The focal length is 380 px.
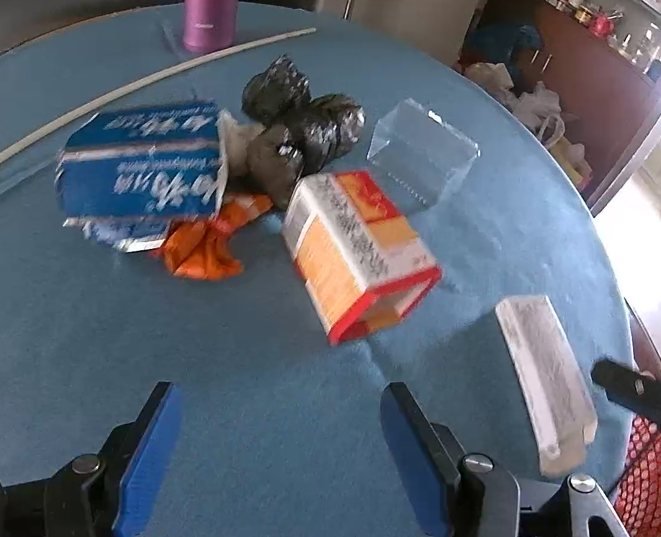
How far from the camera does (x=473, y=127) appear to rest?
41.9 cm

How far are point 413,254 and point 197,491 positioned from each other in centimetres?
15.6

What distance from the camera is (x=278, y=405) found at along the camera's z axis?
178mm

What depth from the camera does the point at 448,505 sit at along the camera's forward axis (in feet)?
0.22

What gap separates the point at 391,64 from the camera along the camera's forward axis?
0.48 metres

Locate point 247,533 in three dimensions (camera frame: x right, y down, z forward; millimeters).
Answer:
(-33, 118, 138)

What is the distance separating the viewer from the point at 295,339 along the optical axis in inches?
7.93

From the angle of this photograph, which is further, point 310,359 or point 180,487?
point 310,359

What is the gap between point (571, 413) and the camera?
19.1cm

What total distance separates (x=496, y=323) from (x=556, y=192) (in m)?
0.25

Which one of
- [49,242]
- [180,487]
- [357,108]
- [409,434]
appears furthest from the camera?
[357,108]

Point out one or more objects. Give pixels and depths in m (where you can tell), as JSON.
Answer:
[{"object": "long white stick", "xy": [80, 112], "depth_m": 0.271}, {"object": "blue torn carton", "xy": [140, 172], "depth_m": 0.171}, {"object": "clear plastic box", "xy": [422, 157]}, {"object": "orange wrapper", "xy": [205, 247], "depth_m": 0.200}]

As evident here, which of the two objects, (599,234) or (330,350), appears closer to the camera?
(330,350)

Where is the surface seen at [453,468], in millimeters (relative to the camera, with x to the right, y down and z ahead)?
(29, 44, 74)

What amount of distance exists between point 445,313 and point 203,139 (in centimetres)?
17.7

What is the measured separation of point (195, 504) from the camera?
0.14 m

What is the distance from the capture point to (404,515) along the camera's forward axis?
0.522ft

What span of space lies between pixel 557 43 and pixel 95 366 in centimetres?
170.7
